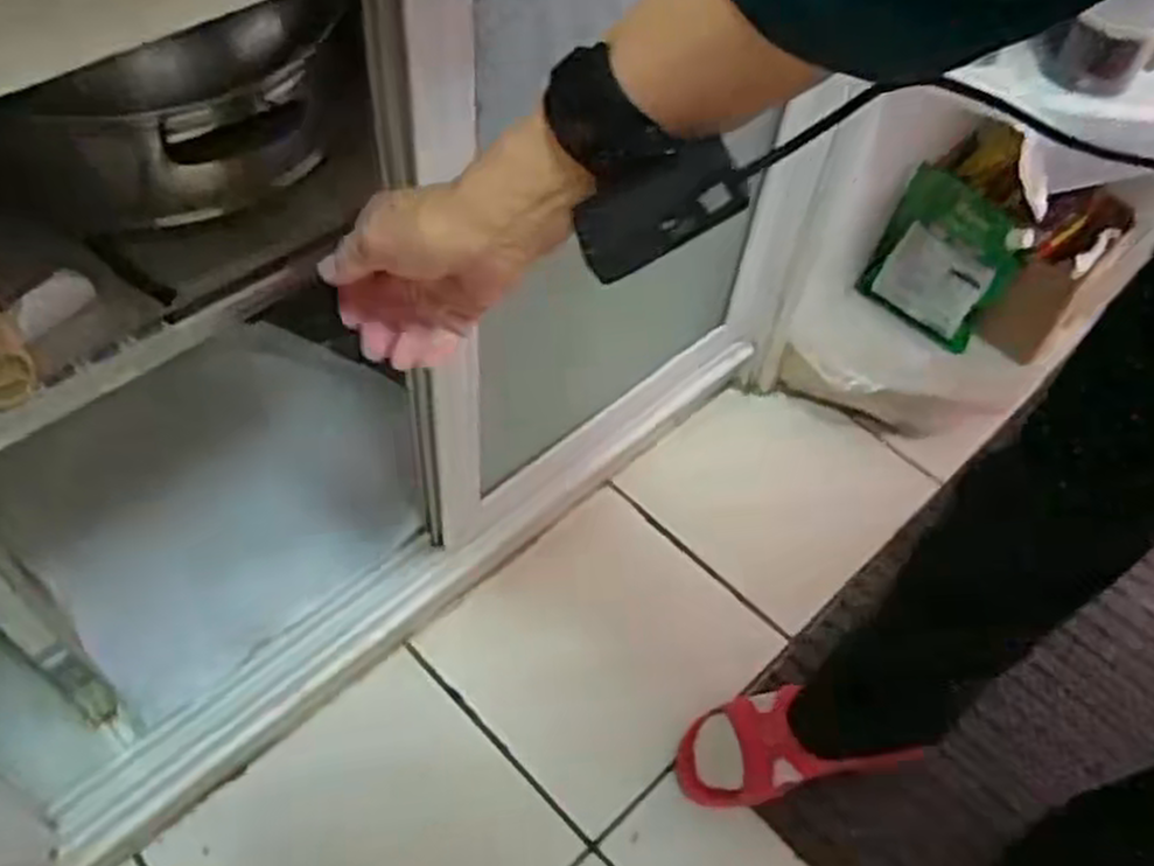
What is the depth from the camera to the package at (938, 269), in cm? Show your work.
Edges: (978, 190), (895, 315)
True size across the view ≈ 17.3 cm
Size in pixels = √((978 − 895)² + (315 − 190)²) = 150 px
Focal length ≈ 910 px
Distance from the camera = focal length × true size ÷ size in pixels = 910 × 17.3 ÷ 150 = 105.0 cm
